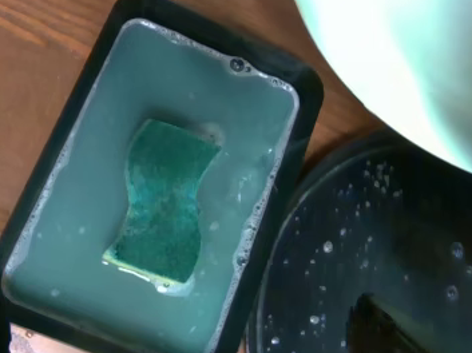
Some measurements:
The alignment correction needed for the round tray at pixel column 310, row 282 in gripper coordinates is 11 centimetres to the right and 18 centimetres down.
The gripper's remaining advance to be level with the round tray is 22 centimetres.
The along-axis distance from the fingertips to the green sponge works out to 22 centimetres.
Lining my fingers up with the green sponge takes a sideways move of 1 centimetre to the left.
